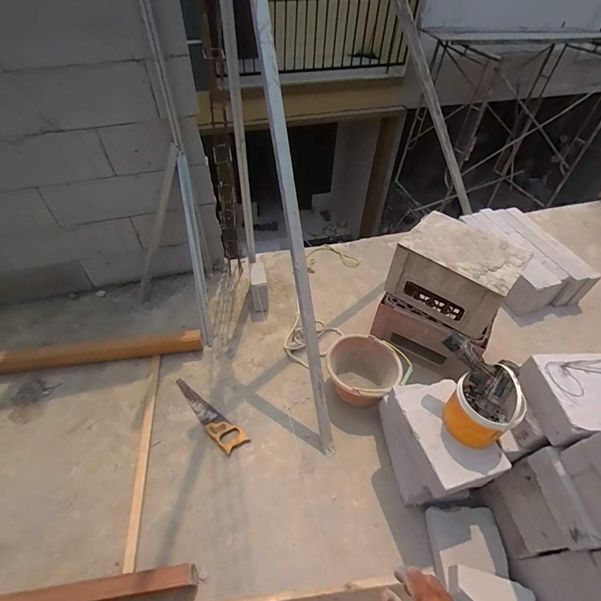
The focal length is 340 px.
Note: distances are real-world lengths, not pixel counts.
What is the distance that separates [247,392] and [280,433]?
23.7 centimetres

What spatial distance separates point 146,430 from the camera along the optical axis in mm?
1352

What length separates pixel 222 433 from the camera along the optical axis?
1.365 m

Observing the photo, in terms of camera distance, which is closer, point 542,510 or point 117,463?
point 542,510

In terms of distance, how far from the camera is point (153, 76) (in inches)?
46.52

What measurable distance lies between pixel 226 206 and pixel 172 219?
0.858 ft

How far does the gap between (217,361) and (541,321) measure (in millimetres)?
1631

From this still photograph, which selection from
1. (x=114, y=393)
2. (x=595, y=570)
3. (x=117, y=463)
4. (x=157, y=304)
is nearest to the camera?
(x=595, y=570)

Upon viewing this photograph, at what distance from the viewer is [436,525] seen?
1179mm

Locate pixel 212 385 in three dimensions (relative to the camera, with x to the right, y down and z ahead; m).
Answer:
(-0.395, 0.373, 1.521)

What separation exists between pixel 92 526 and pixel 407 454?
1.109 meters

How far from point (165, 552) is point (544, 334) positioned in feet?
6.019

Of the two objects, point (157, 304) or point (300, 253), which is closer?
point (300, 253)

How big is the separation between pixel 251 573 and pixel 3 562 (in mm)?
826

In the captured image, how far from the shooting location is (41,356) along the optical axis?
1.504 metres

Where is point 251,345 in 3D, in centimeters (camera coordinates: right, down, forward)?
(-23.9, 21.4, 164.8)

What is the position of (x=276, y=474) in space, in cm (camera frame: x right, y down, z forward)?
(-9.4, 64.0, 128.7)

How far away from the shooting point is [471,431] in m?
0.959

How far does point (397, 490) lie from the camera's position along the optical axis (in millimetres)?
1285

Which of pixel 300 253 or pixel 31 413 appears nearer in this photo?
pixel 300 253

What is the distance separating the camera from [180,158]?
55.34 inches

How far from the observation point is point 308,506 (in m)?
1.219

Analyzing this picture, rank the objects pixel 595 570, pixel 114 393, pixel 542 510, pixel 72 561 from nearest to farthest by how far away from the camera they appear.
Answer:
1. pixel 595 570
2. pixel 542 510
3. pixel 72 561
4. pixel 114 393
